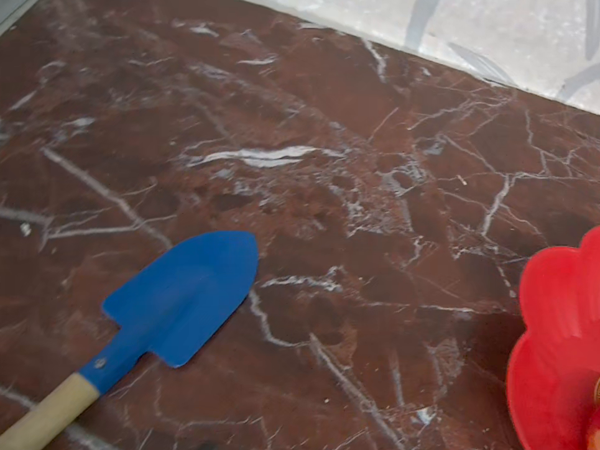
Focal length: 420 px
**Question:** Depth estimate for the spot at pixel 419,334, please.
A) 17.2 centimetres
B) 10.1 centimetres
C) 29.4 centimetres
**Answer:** C

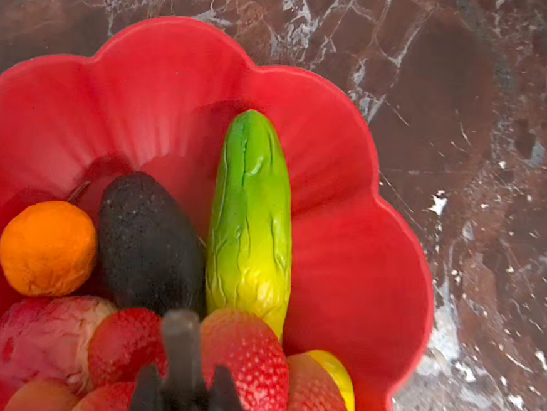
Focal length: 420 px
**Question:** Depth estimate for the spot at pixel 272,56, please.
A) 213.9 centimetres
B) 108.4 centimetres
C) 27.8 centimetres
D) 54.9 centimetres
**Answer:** C

